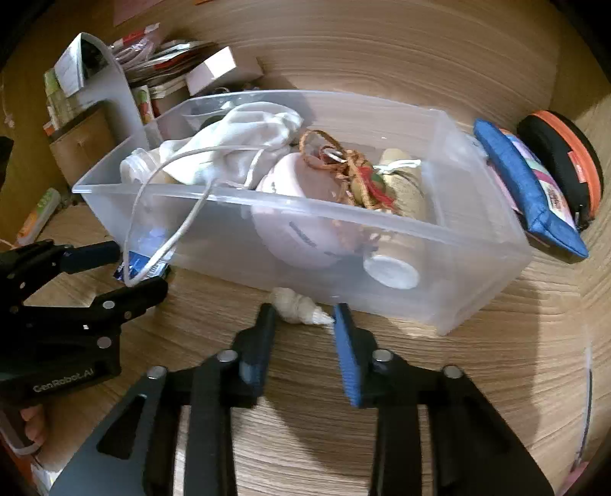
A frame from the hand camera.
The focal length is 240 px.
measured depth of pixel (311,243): 0.084m
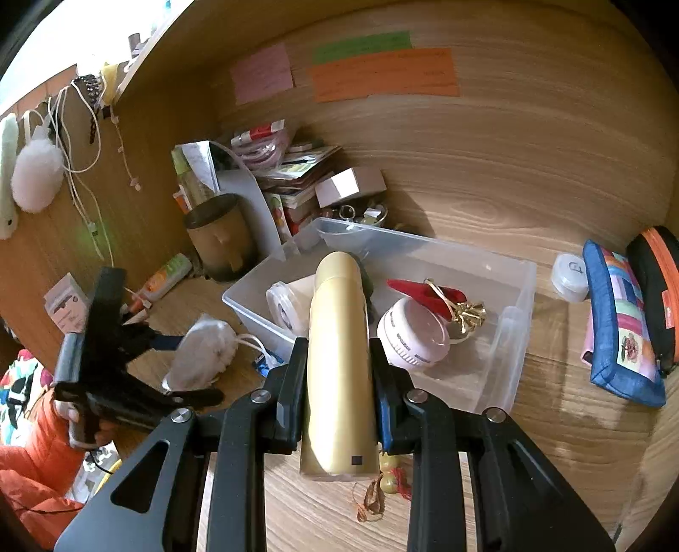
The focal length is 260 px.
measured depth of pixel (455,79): 0.208m
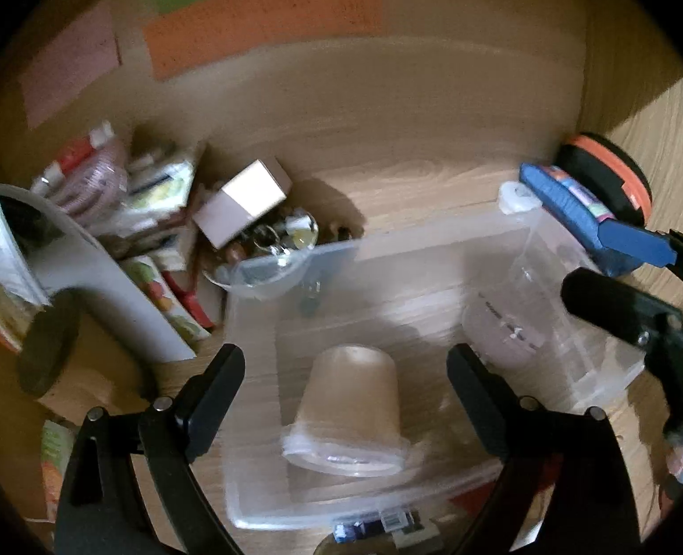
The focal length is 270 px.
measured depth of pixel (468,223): 0.186m
